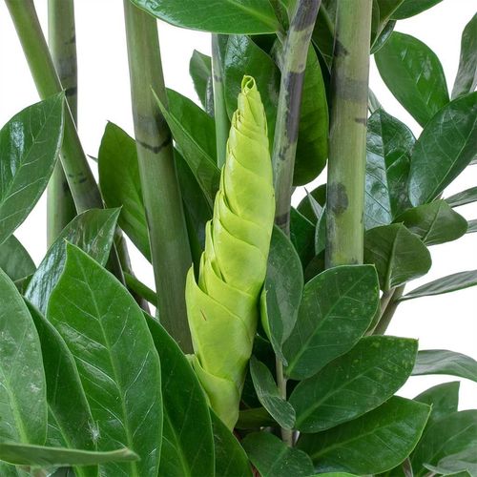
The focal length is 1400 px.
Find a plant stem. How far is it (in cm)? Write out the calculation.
Position in the image: (219, 101)
Endpoints: (216, 34), (220, 168)
Span in the image = sqrt((220 - 216)^2 + (168 - 34)^2) = 134 px
Real span: about 6.8 cm
Depth = focal length * real span / span in the image = 1400 * 6.8 / 134 = 71.0 cm
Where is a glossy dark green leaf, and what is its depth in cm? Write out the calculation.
Position in the image: (123, 184)
Endpoints: (108, 123), (149, 259)
Span in the image = sqrt((149 - 108)^2 + (259 - 123)^2) = 142 px
Real span: about 7.5 cm
Depth = focal length * real span / span in the image = 1400 * 7.5 / 142 = 73.9 cm
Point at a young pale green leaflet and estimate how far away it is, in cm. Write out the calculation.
Position in the image: (235, 259)
Endpoints: (217, 414), (252, 79)
Span in the image = sqrt((252 - 217)^2 + (414 - 79)^2) = 337 px
Real span: about 14.6 cm
Depth = focal length * real span / span in the image = 1400 * 14.6 / 337 = 60.7 cm
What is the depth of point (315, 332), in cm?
64.0
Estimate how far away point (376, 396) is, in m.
0.636
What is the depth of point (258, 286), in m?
0.614
